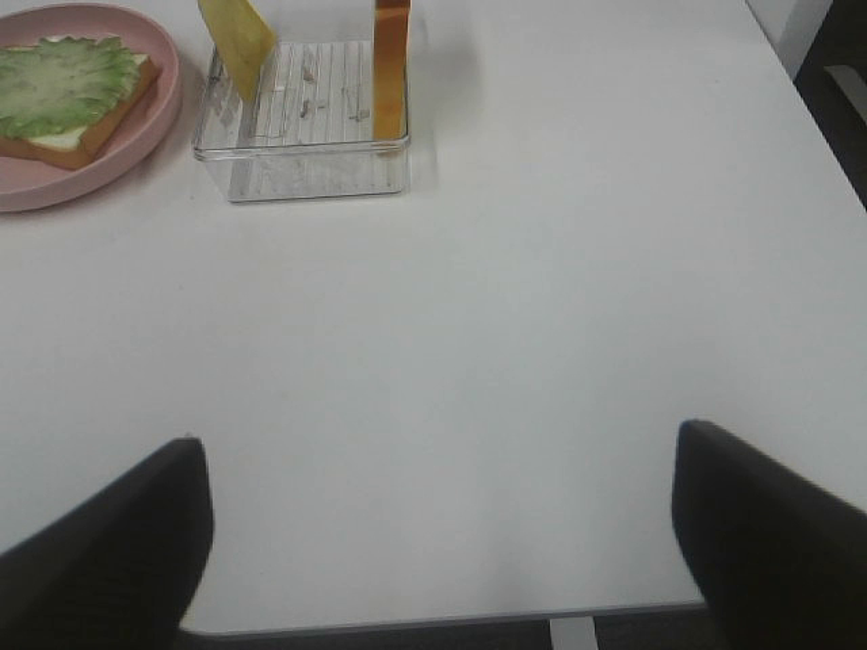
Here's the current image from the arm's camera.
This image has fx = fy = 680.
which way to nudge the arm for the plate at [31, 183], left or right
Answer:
That's left.
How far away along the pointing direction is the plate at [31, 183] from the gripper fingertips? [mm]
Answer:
353 millimetres.
